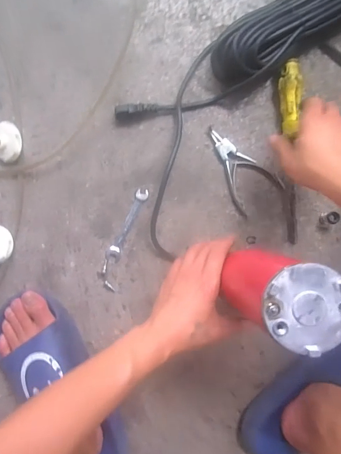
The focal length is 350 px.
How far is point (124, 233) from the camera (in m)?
0.520
